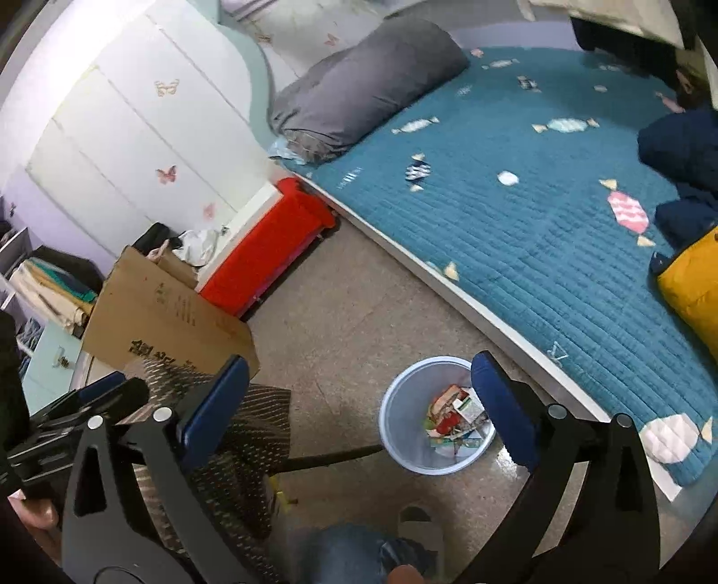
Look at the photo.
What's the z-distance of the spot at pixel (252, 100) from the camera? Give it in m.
About 1.209 metres
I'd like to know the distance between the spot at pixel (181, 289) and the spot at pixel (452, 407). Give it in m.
About 1.237 metres
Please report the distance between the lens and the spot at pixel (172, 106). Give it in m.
About 1.019 metres
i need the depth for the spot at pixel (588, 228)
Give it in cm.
About 31.8 centimetres
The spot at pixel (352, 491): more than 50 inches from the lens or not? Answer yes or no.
No
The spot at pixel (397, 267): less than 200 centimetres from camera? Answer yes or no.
Yes
